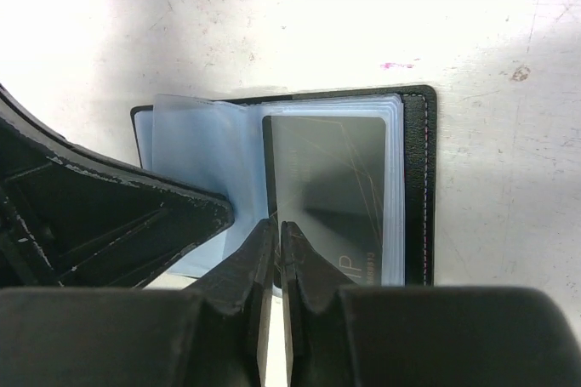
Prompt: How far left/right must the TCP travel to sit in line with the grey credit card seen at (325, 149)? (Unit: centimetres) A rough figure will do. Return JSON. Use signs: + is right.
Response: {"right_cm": 2}

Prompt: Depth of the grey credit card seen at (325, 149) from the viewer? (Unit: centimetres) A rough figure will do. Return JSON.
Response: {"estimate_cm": 15}

